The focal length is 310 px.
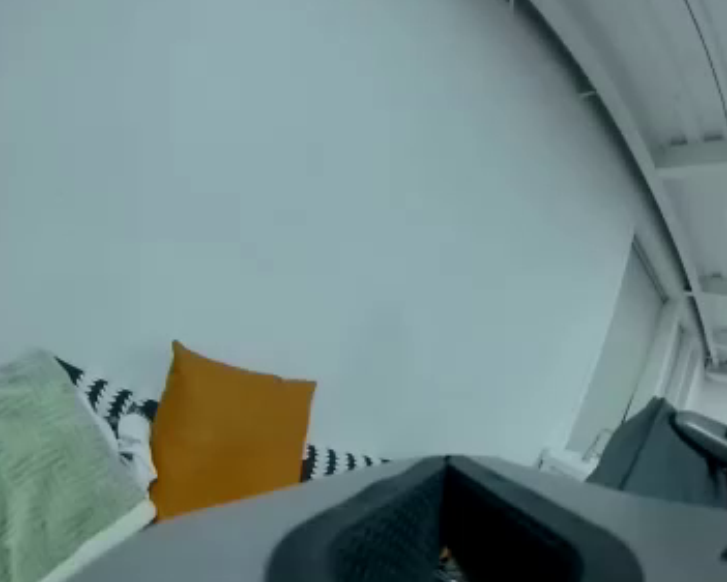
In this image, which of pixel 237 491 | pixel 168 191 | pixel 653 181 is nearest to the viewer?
pixel 237 491

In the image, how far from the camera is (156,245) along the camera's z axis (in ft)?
2.222

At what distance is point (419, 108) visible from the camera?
89.8 cm

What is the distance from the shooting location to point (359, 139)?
2.753 ft

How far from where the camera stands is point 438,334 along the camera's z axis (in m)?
0.982

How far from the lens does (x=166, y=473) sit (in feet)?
1.744

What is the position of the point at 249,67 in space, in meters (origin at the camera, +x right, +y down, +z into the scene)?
(-0.309, -0.559, 0.710)

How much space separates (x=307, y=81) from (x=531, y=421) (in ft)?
5.036

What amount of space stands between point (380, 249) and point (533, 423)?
107.8 centimetres

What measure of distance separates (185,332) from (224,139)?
17.93 inches

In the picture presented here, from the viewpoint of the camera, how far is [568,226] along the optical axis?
3.987 ft

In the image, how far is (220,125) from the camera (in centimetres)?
70.6

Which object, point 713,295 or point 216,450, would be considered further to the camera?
point 713,295

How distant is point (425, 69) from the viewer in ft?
2.926

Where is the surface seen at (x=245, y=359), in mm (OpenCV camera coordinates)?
(-295, 165, 769)

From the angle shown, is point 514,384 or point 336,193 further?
point 514,384

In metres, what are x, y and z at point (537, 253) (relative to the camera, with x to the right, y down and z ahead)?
(0.698, -0.161, 1.139)

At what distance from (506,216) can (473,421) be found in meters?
0.789

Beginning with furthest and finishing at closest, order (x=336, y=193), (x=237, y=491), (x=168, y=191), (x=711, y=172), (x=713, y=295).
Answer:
1. (x=713, y=295)
2. (x=711, y=172)
3. (x=336, y=193)
4. (x=168, y=191)
5. (x=237, y=491)

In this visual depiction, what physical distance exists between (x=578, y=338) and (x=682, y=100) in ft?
4.734

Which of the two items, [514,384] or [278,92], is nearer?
[278,92]

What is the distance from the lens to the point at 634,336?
208.6cm

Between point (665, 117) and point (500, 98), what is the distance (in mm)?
1161
